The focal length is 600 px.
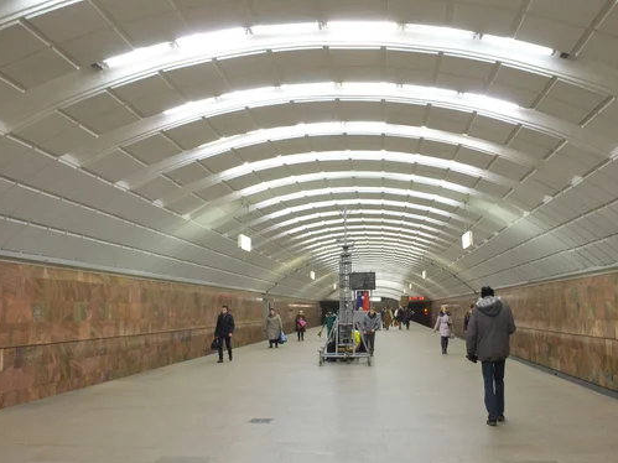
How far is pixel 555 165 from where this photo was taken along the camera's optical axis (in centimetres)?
1162

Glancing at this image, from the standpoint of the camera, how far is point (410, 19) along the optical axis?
7731mm

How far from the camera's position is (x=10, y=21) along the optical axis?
258 inches

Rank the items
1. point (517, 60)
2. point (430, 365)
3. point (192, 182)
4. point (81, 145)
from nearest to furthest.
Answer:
point (517, 60) < point (81, 145) < point (192, 182) < point (430, 365)

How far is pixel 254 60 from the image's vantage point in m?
9.30

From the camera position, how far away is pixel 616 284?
11986mm

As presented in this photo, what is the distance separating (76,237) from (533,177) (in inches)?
387

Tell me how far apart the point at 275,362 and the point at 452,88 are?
40.0 ft

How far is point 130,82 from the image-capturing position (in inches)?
352

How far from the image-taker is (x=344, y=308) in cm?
1976

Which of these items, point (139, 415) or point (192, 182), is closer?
point (139, 415)

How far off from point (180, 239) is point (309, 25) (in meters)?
10.2

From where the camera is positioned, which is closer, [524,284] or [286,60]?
[286,60]

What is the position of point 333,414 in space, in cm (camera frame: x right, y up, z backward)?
(39, -289, -948)

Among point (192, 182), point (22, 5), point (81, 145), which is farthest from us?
point (192, 182)

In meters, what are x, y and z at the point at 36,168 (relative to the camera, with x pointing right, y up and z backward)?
(-4.40, 1.01, -9.86)

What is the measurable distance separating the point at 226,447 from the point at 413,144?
9.22 m

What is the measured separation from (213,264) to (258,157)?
330 inches

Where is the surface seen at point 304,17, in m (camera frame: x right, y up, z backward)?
(-0.06, 2.82, -7.97)

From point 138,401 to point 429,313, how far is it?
5579cm

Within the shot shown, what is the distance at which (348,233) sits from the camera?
107 ft

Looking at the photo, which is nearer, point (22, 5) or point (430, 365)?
point (22, 5)

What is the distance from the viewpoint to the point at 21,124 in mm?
8591
